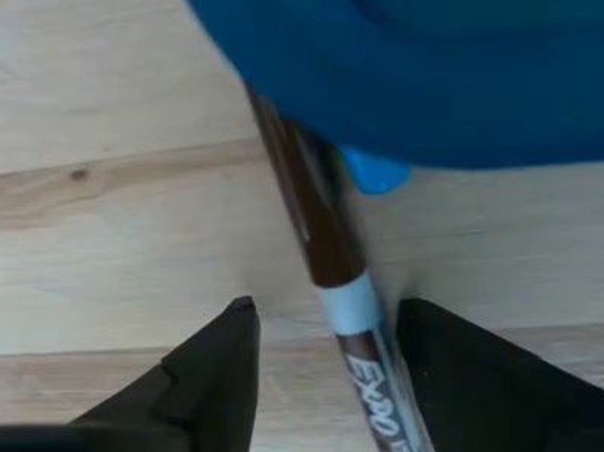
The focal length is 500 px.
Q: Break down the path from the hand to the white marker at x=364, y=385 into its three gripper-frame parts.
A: 0.007 meters right, 0.012 meters down, 0.009 meters back
